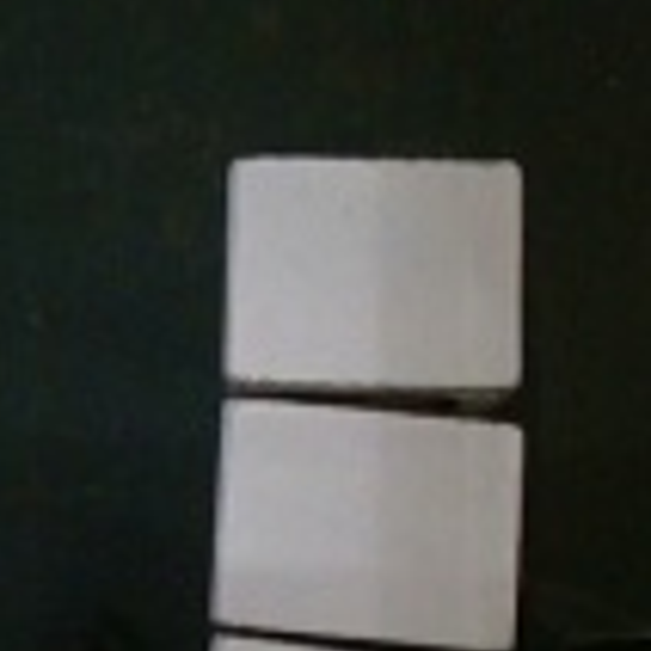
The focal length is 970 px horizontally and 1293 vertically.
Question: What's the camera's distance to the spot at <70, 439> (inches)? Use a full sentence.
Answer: From the viewpoint of this photo, the spot at <70, 439> is 5.8 inches away.

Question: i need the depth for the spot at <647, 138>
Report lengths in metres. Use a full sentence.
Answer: The distance between the lens and the spot at <647, 138> is 0.155 metres.

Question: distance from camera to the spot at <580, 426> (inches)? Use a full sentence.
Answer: From the lens, the spot at <580, 426> is about 5.9 inches away.

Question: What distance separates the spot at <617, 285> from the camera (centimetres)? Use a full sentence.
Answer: The distance from the camera to the spot at <617, 285> is 15.2 centimetres.

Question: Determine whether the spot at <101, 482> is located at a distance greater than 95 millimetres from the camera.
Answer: Yes

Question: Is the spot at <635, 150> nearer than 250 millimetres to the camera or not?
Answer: Yes

